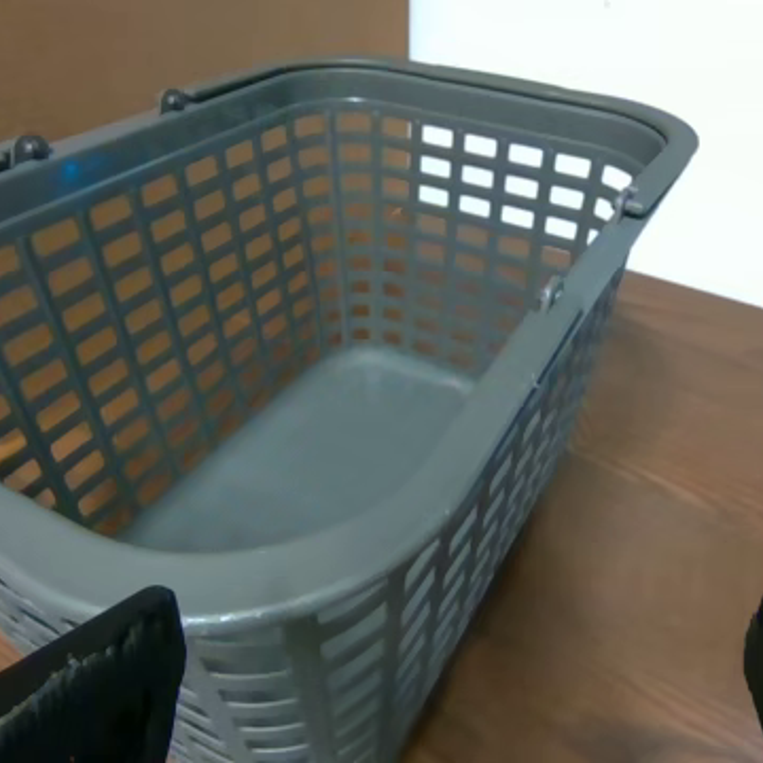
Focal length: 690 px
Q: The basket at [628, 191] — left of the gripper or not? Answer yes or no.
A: no
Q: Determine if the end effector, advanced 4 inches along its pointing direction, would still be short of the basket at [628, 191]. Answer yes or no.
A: yes
